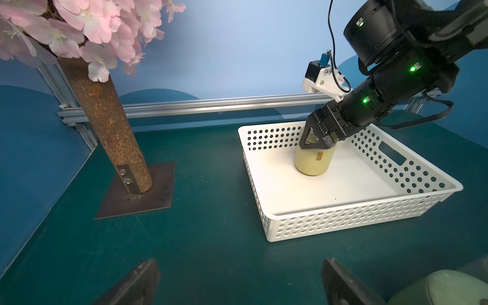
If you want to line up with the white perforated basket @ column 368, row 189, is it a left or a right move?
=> Right.
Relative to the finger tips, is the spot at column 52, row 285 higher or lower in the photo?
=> Lower.
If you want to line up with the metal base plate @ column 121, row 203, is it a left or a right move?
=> Left.
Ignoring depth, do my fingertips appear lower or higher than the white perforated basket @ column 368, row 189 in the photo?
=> Lower.
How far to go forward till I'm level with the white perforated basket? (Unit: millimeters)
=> 242 mm.
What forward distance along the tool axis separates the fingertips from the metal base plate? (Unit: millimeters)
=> 208 mm.
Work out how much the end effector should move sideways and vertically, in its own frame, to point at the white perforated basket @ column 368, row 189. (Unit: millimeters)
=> Right by 274 mm, down by 120 mm.
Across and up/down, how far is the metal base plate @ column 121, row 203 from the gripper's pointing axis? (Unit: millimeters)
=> Left by 237 mm, down by 127 mm.
